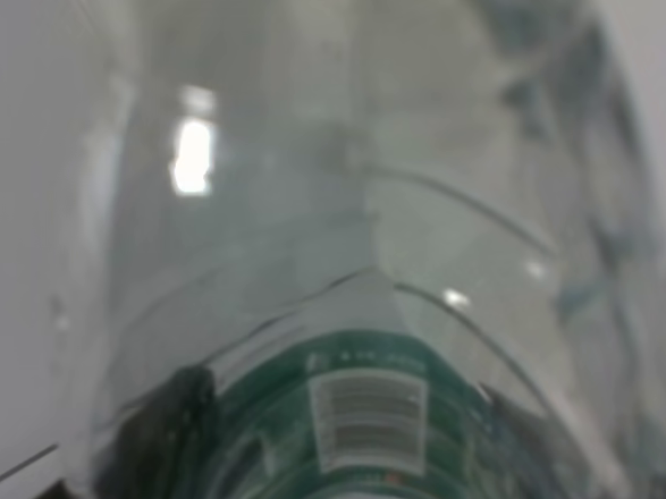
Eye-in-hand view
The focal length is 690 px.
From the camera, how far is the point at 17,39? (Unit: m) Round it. 0.23 meters
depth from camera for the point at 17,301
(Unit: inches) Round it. 10 inches
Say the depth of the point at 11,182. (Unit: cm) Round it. 24 centimeters
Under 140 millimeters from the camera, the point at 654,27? no
